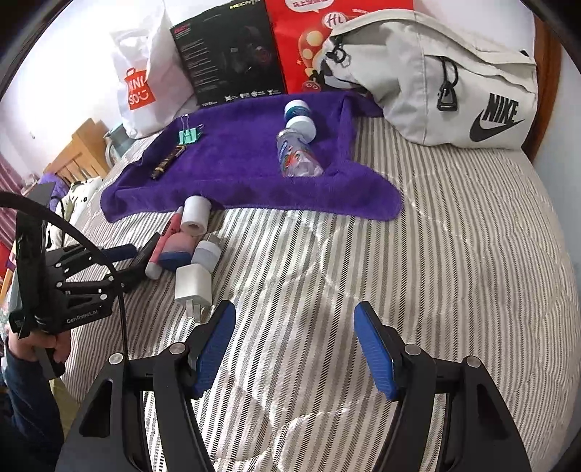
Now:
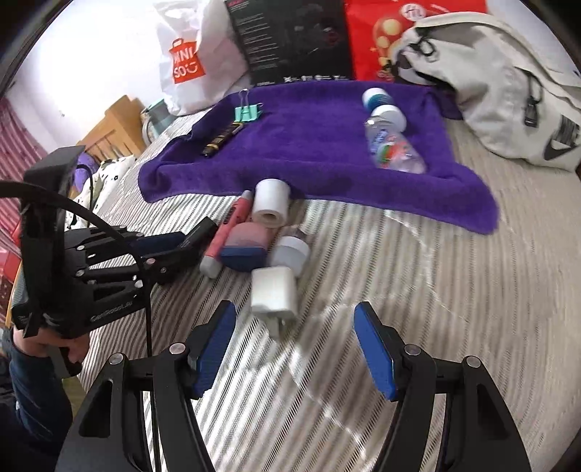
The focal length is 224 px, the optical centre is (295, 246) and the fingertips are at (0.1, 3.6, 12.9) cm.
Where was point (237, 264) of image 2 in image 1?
[172, 266]
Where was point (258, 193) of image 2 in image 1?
[185, 208]
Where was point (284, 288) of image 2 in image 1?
[195, 280]
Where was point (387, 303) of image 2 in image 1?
[281, 289]
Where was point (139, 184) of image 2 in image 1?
[101, 208]
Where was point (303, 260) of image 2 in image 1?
[217, 259]
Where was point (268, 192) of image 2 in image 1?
[191, 207]
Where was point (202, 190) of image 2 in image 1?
[150, 209]
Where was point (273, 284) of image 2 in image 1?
[188, 277]
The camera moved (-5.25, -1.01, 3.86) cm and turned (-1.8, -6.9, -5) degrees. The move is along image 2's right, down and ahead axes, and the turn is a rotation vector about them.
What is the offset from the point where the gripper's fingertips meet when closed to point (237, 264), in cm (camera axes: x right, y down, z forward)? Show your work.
Match in image 1: (172, 266)
Lens distortion: too large to triangulate
Depth ≈ 16.6 cm
Right of the camera = (x − centre x) × depth / focal length = (237 − 295) × 16.6 / 224 = -4.3 cm
Down from the camera = (y − centre y) × depth / focal length = (264 − 246) × 16.6 / 224 = 1.3 cm
From the fingertips = (right, down, depth) − fingertips = (-4.3, 1.3, 16.6) − (0.1, 3.6, 12.9) = (-4.4, -2.3, 3.7) cm
Is that point where the fingertips would close? no
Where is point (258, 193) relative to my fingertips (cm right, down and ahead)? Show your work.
Match in image 1: (185, 208)
Lens distortion: too large to triangulate
Depth ≈ 17.8 cm
Right of the camera ≈ -3.1 cm
Down from the camera ≈ -4.4 cm
From the fingertips = (right, down, depth) − fingertips = (-3.1, -4.4, 17.8) − (0.1, 3.6, 12.9) = (-3.2, -8.0, 4.9) cm
Is that point where the fingertips would close? no
